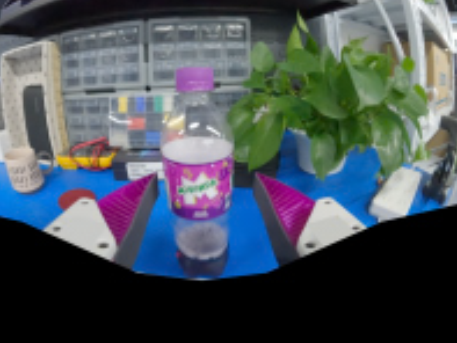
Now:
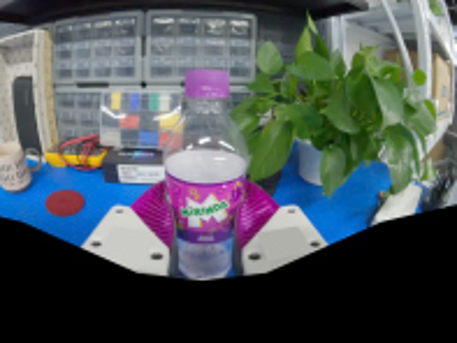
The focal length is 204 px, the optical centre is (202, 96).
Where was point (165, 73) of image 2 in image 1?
[168, 76]
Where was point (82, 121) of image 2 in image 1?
[91, 126]
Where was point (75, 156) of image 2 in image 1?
[86, 158]
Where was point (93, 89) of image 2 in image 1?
[101, 94]
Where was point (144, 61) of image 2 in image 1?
[148, 66]
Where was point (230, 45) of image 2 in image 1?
[227, 47]
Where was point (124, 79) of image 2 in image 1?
[129, 85]
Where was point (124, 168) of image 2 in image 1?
[132, 165]
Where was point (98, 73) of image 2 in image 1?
[105, 79]
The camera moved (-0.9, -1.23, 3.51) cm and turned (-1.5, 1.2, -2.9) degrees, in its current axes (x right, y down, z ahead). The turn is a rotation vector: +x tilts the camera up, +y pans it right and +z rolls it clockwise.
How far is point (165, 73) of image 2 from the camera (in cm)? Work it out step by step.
Same point in image 1: (168, 76)
Lens distortion: small
With the camera's turn undone = (168, 76) rotated by (1.5, -1.2, 2.9) degrees = (165, 69)
Parallax in y = 69 - 73 = -4 px, too small to triangulate
Depth by eye ≈ 48.1 cm
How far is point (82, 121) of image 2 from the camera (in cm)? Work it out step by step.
Same point in image 1: (91, 126)
Lens distortion: too large to triangulate
Depth by eye ≈ 48.3 cm
